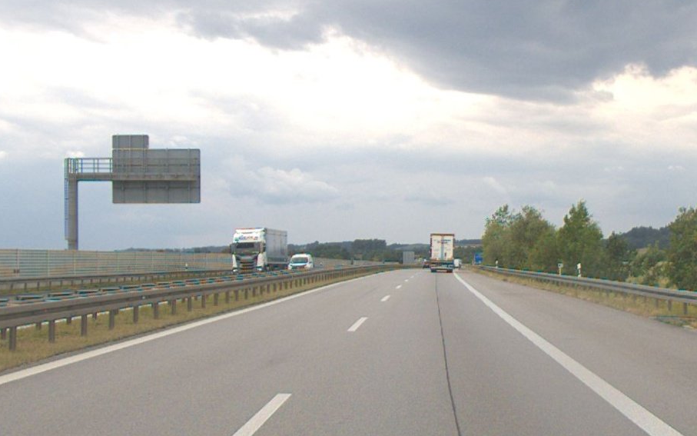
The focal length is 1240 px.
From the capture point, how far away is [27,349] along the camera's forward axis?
64.4 ft

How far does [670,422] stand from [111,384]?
261 inches

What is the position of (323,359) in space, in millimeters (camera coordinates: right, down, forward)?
(-360, 1981, 18259)

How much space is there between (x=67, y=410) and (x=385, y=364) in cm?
622

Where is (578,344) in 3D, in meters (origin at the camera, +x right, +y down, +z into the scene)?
(4.13, 2.17, 22.06)

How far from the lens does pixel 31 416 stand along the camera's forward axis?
1178 centimetres

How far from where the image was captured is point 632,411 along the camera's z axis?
1227 centimetres

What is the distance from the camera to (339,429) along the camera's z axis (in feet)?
35.7

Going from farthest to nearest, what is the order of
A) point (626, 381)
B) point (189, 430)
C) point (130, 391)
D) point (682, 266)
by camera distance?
point (682, 266), point (626, 381), point (130, 391), point (189, 430)

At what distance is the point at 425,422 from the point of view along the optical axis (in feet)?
37.0

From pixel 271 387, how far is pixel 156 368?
278cm

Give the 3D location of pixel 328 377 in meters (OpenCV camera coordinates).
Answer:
(-0.25, 1.90, 15.50)

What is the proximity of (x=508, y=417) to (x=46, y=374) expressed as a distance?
6.63 m

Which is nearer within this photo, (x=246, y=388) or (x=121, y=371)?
(x=246, y=388)

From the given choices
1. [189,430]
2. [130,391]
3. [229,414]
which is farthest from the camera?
[130,391]

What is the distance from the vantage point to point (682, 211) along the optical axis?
146 feet

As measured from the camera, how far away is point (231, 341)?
22.0 metres

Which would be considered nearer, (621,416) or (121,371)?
(621,416)

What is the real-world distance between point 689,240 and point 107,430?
35.0 metres

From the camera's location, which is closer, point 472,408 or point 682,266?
point 472,408

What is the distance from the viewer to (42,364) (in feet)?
55.9

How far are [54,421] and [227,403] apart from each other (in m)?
2.04

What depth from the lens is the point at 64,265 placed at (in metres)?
78.3
